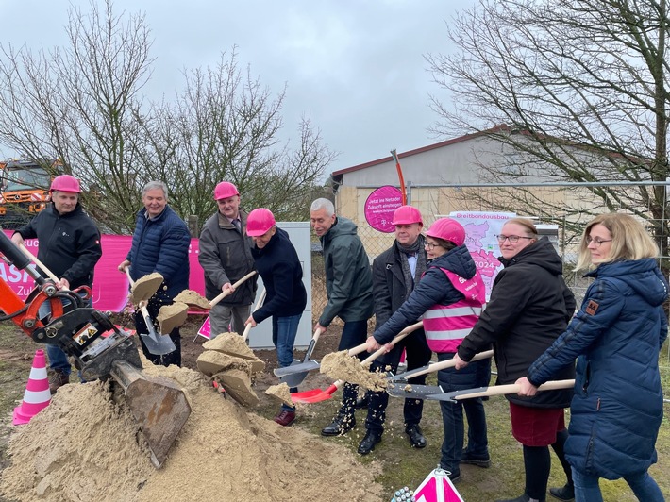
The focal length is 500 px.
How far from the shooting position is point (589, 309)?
2426mm

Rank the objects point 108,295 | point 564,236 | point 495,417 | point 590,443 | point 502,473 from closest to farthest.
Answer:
point 590,443, point 502,473, point 495,417, point 564,236, point 108,295

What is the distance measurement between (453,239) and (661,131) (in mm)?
7056

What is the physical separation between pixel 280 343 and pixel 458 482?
1.85m

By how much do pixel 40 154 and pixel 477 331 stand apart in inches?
320

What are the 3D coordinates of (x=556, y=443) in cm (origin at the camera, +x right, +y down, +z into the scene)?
(139, 121, 314)

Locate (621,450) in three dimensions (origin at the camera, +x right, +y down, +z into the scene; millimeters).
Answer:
(1370, 955, 2391)

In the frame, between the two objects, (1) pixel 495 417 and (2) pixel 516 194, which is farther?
(2) pixel 516 194

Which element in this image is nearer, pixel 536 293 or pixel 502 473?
pixel 536 293

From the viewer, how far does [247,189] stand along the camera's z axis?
9281 mm

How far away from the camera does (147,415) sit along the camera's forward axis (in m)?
2.93

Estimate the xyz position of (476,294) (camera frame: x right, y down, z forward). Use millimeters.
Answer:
(944, 294, 3344)

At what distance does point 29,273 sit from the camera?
3336 millimetres

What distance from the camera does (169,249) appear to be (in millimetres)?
4672

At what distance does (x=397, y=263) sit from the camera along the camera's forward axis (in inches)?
152

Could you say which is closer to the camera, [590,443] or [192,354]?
[590,443]

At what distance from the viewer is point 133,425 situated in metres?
3.19

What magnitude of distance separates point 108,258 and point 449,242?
6077 millimetres

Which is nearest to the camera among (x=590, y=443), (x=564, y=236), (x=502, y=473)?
(x=590, y=443)

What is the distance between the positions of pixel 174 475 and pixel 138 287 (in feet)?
6.20

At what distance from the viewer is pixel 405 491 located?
8.07 feet

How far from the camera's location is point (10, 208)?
9156mm

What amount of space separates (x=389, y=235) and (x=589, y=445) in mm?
8502
